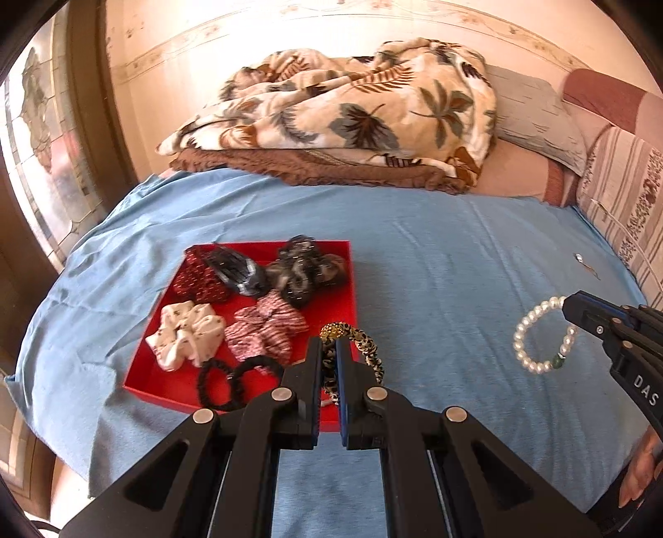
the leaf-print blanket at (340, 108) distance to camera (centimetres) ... 44.4
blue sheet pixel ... (435, 257)
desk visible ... False.
